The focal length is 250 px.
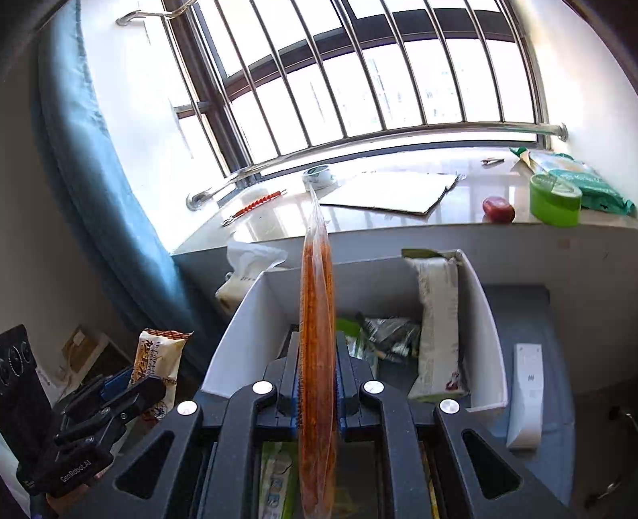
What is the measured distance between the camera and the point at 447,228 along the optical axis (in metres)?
0.334

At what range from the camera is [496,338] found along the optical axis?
159mm

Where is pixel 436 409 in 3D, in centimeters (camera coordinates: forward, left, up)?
(5.8, -3.6, -4.5)

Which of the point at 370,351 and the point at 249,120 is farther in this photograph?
the point at 249,120

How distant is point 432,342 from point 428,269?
0.085 metres

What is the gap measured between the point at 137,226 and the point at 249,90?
24.68 inches

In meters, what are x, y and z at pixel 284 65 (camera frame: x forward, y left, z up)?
(0.628, 0.111, 0.647)

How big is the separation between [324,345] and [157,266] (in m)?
0.610

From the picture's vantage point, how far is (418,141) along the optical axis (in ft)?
2.357

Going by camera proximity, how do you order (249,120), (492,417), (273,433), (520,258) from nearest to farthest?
1. (273,433)
2. (492,417)
3. (520,258)
4. (249,120)

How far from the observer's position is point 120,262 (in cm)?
46.9

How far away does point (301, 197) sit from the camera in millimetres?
644

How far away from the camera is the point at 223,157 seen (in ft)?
2.885

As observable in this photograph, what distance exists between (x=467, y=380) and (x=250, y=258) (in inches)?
16.07

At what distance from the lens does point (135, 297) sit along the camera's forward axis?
53.6cm

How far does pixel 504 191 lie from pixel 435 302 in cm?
31.5

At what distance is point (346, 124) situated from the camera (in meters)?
0.702

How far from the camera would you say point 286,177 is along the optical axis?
0.936 metres

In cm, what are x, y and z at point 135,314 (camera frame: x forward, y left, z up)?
(57.2, 54.6, -15.5)

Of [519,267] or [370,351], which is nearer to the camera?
[370,351]

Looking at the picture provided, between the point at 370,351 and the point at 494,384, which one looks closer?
the point at 494,384

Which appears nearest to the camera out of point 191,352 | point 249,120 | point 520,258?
point 520,258

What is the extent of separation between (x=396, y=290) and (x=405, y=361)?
0.099 m
